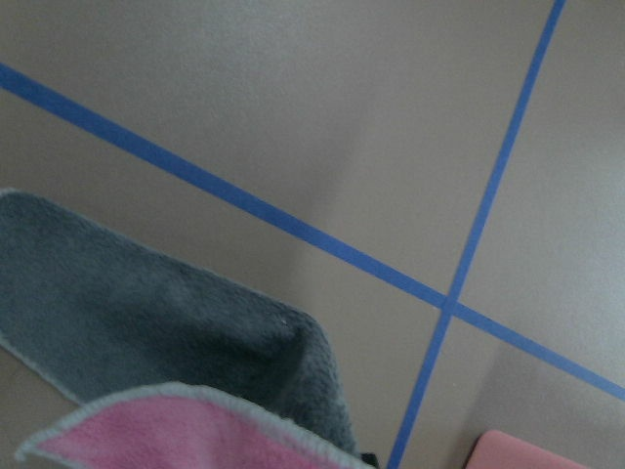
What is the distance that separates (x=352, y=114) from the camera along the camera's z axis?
0.923ft

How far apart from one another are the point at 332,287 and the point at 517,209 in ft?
0.542

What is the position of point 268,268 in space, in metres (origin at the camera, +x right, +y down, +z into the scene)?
(-0.026, 0.020, 0.260)

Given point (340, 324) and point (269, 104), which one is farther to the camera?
point (340, 324)

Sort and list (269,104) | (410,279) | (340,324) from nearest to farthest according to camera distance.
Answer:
1. (269,104)
2. (340,324)
3. (410,279)

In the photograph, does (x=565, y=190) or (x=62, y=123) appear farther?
(x=565, y=190)

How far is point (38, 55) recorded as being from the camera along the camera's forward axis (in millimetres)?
211

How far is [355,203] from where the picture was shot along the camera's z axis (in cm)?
28.3

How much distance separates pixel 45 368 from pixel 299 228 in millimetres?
146

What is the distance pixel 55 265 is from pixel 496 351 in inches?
11.57

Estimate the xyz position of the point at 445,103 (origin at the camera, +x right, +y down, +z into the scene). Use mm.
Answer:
(91, -90, 312)

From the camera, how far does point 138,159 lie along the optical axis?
0.753 feet

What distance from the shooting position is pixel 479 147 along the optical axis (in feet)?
1.068

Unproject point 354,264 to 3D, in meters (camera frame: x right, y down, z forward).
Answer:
(0.025, 0.020, 0.283)

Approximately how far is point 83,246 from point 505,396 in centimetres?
30.6

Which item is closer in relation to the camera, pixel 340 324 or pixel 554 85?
pixel 340 324

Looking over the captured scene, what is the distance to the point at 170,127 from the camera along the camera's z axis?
0.774ft

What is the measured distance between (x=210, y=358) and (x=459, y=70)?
0.823 ft

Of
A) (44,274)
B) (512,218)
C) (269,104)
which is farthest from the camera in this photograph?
(512,218)

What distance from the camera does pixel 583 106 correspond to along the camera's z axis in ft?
1.225

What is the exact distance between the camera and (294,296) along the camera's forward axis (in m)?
0.266

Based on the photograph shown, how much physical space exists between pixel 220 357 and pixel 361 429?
113mm

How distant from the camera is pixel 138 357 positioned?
0.720 feet
